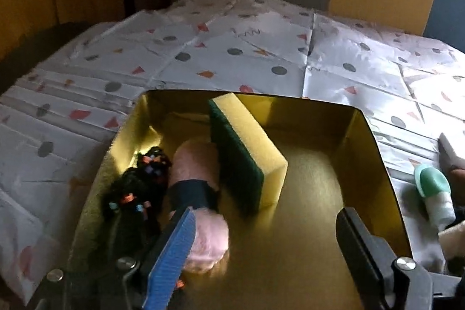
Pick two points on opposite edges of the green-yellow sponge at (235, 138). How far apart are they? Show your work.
Actual size: about 11.8 cm
Edge pixels: (213, 99), (274, 203)
Size in the image = sqrt((274 - 213)^2 + (203 - 99)^2) = 121 px
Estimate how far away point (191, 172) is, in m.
0.233
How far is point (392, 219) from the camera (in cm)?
21.8
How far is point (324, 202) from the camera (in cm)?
27.7
